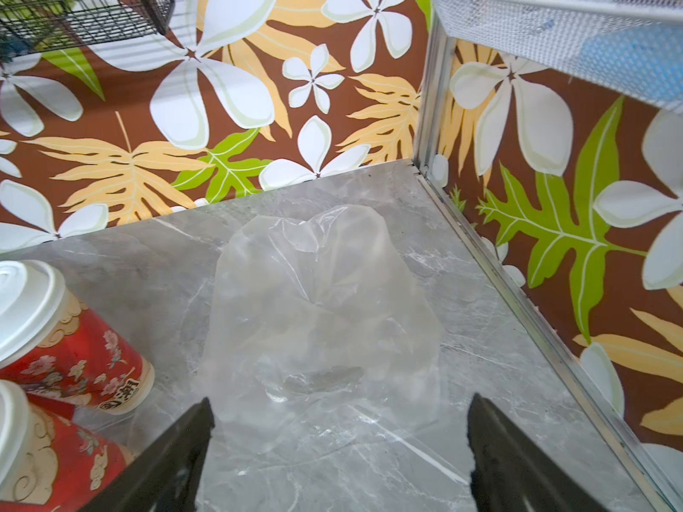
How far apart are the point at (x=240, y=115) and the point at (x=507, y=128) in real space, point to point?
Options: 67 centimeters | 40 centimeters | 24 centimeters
40 centimeters
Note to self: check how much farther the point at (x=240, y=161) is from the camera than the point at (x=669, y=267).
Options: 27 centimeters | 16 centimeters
27 centimeters
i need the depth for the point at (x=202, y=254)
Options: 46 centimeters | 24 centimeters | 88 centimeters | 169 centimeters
46 centimeters
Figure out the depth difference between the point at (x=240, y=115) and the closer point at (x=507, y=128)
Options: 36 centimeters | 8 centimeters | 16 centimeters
8 centimeters
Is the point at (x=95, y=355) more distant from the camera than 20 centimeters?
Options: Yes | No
Yes
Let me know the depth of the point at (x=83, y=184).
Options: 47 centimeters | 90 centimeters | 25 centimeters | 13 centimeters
47 centimeters
